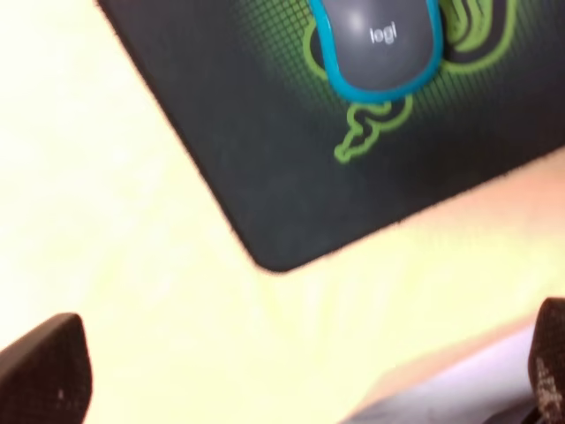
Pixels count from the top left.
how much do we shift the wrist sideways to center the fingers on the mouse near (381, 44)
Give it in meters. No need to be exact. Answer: 0.04m to the right to line up with the mouse near (381, 44).
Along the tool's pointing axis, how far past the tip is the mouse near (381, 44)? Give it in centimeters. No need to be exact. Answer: Around 14cm to go.
